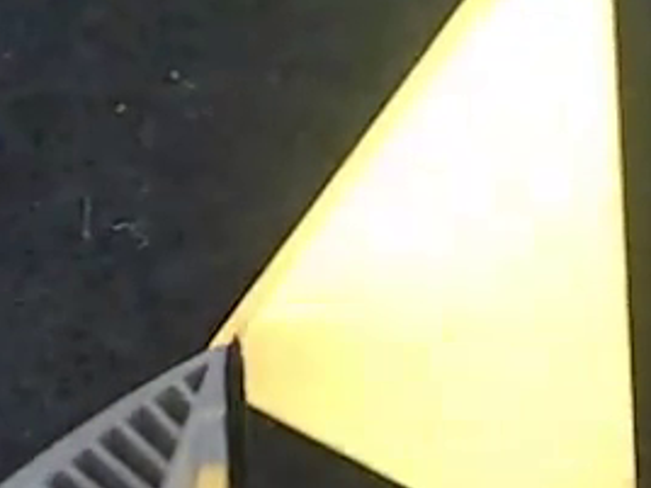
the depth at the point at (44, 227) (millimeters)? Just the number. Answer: 125
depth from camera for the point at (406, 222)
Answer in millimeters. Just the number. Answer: 121
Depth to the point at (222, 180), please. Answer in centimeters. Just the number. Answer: 12.5
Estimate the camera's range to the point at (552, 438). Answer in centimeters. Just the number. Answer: 13.2
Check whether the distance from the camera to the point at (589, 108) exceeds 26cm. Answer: no
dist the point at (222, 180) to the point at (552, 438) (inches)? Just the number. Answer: 2.0
